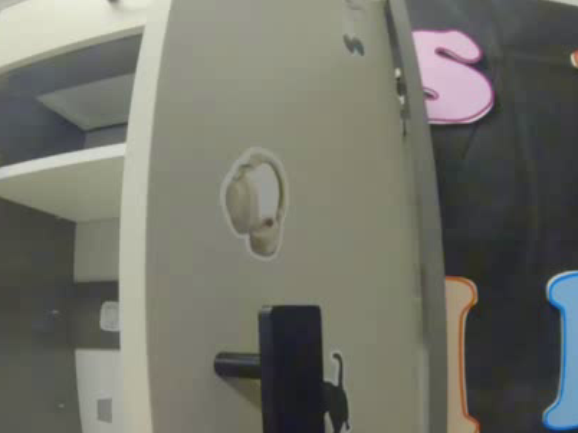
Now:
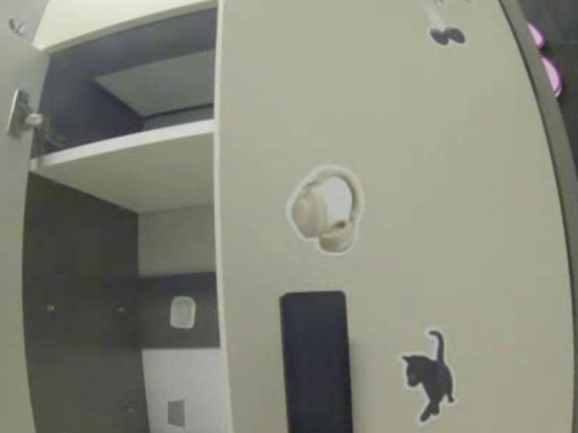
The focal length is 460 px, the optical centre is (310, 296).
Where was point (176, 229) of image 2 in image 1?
[108, 238]
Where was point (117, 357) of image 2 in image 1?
[49, 356]
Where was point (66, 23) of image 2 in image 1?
[5, 49]
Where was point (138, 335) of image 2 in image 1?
[72, 336]
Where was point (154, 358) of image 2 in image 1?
[85, 358]
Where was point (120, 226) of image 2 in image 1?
[55, 235]
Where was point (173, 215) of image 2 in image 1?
[106, 224]
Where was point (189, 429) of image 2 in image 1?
[115, 424]
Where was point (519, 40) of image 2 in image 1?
[404, 63]
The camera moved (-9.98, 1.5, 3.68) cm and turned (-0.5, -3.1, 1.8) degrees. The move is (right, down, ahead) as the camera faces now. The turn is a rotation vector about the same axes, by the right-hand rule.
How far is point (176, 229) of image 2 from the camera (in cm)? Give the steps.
Same point in image 1: (108, 238)
Lens distortion: too large to triangulate
Estimated depth ≈ 76.2 cm
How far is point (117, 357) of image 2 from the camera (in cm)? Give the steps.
Same point in image 1: (49, 356)
Lens distortion: too large to triangulate
Estimated depth ≈ 67.2 cm
